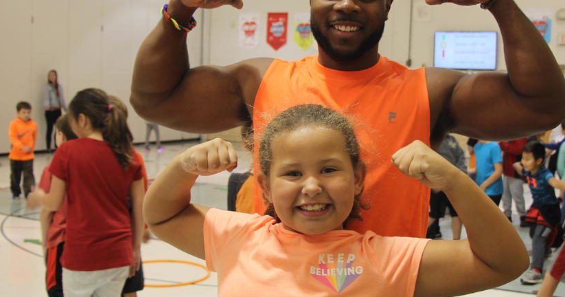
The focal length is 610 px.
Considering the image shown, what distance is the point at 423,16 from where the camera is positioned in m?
14.2

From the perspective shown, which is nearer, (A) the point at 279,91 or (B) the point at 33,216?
(A) the point at 279,91

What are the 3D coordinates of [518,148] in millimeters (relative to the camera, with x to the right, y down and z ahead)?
(2618, 5, 6597)

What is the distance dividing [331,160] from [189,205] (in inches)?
16.1

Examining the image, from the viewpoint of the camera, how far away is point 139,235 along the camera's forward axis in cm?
341

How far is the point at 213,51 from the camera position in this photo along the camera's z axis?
682 inches

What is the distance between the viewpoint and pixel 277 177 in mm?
1354

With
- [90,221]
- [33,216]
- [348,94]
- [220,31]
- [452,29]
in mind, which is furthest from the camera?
[220,31]

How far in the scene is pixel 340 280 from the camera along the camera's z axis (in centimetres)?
130

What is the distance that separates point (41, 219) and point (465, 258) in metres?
2.62

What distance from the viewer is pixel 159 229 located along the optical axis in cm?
149

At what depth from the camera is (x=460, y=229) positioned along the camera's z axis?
6.35 meters

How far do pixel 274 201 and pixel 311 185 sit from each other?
0.11m

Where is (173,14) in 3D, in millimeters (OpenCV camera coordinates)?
(-276, -338, 1550)

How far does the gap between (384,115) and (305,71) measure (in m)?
0.27

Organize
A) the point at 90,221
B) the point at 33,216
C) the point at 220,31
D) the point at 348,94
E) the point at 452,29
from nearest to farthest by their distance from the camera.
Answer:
the point at 348,94, the point at 90,221, the point at 33,216, the point at 452,29, the point at 220,31

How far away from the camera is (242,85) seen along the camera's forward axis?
5.56ft

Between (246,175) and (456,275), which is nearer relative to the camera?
(456,275)

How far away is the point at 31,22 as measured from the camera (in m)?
13.1

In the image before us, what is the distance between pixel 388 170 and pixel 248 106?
17.5 inches

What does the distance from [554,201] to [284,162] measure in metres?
4.31

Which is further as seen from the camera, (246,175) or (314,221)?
(246,175)

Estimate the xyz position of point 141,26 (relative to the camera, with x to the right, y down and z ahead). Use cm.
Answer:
(-359, -310, 1563)
